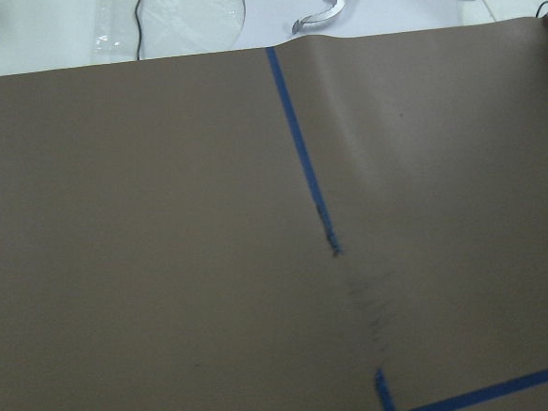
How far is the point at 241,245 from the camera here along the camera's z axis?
404 millimetres

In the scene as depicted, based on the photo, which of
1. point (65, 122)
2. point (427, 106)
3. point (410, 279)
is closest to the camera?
point (410, 279)

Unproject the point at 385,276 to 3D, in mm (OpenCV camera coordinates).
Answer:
(103, 65, 404)

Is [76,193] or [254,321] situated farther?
[76,193]

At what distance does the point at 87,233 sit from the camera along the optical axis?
395 millimetres

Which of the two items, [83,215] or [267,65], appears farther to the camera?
[267,65]

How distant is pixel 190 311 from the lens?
0.376 metres

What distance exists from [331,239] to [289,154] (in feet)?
0.322

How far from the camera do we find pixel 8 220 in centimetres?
39.3

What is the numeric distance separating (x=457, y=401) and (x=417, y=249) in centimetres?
13.3

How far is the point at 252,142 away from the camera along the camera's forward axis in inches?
17.64

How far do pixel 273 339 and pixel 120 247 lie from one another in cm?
15.8

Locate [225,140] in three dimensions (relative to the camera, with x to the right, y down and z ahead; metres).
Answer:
(-0.049, -0.066, 0.446)

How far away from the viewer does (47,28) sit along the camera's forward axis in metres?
0.614

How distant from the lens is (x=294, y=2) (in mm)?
672

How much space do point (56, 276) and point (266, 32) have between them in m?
0.451

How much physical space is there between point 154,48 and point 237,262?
1.239 ft

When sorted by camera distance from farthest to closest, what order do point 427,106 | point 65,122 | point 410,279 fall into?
point 427,106 > point 65,122 > point 410,279

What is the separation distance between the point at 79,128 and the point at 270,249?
0.226 metres

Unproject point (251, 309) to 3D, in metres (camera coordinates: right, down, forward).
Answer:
(-0.019, 0.091, 0.381)

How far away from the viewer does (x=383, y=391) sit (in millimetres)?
364

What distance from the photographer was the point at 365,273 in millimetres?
403
